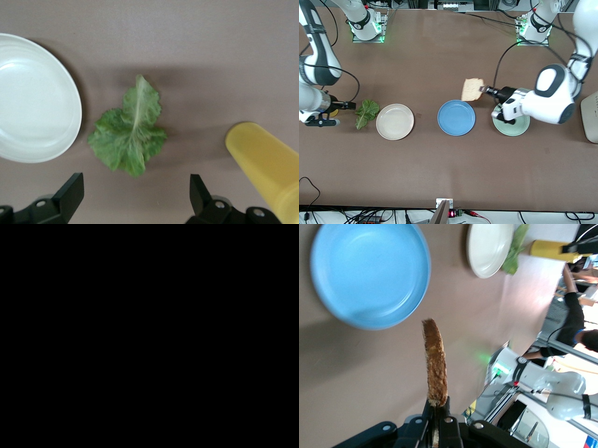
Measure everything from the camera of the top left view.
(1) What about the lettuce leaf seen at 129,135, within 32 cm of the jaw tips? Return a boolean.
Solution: true
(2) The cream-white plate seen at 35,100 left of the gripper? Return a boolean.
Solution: true
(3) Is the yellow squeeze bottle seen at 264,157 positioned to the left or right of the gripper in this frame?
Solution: right
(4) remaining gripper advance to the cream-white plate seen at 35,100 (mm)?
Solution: 133
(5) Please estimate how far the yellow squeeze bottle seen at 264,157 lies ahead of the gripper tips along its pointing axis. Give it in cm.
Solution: 4.7
